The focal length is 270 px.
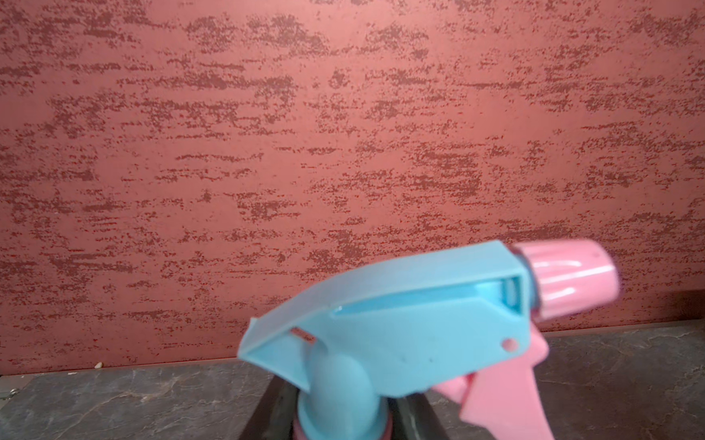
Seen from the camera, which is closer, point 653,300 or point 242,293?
point 242,293

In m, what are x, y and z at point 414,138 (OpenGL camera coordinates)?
(0.061, 0.076, -0.271)

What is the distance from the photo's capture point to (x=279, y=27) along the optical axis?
222 millimetres

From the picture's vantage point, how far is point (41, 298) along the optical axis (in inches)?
11.27

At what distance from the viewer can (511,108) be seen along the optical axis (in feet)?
0.890

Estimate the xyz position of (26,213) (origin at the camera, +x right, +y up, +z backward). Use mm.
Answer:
(-322, 6, -253)

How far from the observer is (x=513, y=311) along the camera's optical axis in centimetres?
6.2

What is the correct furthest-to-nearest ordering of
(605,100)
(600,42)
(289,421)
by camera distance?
(605,100)
(600,42)
(289,421)

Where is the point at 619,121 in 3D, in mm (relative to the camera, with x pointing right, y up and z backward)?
(277, 96, -291)

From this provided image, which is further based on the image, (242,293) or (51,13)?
(242,293)

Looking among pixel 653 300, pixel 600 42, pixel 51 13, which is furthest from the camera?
pixel 653 300

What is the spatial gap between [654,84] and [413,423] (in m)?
0.397

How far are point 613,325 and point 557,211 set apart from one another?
213mm

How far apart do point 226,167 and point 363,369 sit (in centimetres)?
24.6

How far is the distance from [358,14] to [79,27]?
226 millimetres

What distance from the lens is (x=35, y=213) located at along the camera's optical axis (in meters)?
0.254

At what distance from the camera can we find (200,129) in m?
0.244

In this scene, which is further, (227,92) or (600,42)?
(600,42)

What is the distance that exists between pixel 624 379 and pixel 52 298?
0.625 meters

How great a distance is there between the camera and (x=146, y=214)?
26.7cm

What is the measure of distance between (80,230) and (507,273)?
0.372 meters

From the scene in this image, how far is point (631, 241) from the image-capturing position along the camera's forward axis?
0.352 meters

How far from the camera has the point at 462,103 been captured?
0.264m
